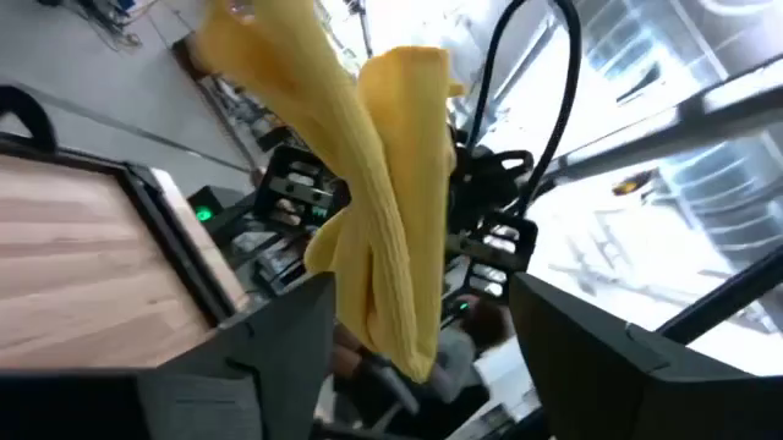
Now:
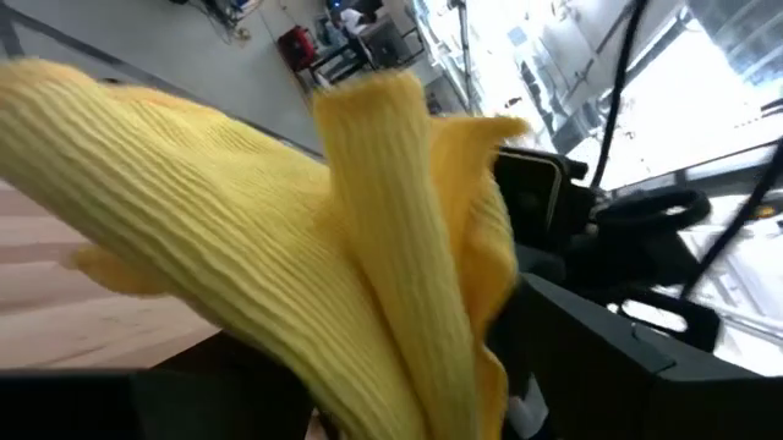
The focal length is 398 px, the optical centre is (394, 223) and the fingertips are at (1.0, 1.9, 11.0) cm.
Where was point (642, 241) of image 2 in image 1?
[494, 182]
